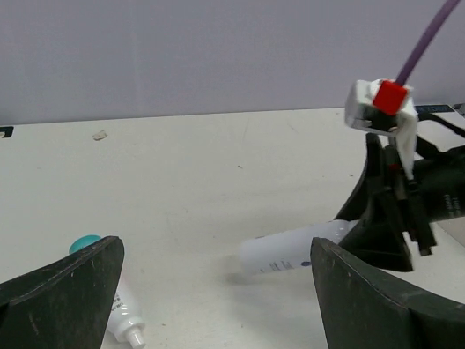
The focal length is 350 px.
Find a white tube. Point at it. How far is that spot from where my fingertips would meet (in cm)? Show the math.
Where the fingertips would meet: pixel (215, 245), depth: about 14.9 cm
White tube: pixel (282, 251), depth: about 38.4 cm
Ahead = object depth - fingertip depth = 38.4 - 14.9 = 23.5 cm
Right of the fingertips: about 6.6 cm
Down from the fingertips: about 3.4 cm
Total distance = sqrt(ahead^2 + right^2 + down^2) = sqrt(23.5^2 + 6.6^2 + 3.4^2) = 24.6 cm
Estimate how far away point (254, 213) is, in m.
0.548
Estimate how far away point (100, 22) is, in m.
0.555
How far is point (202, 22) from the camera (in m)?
0.591
